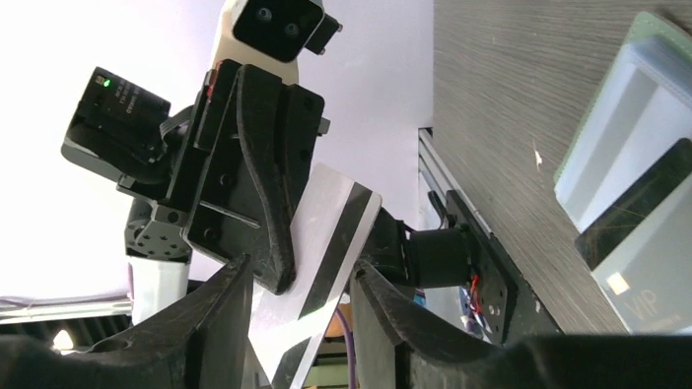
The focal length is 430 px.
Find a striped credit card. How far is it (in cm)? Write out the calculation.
Location: (322, 220)
Opposite edges: (264, 371), (348, 178)
Span in the image = sqrt((348 - 264)**2 + (371 - 178)**2) = 210 px
Actual span ~ 7.9 cm
Distance = focal length * actual span / span in the image = 430 * 7.9 / 210 = 16.2 cm
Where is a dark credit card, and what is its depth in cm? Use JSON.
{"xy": [645, 200], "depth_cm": 17.3}
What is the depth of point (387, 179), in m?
0.73
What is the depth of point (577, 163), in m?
0.22
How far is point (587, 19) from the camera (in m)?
0.22
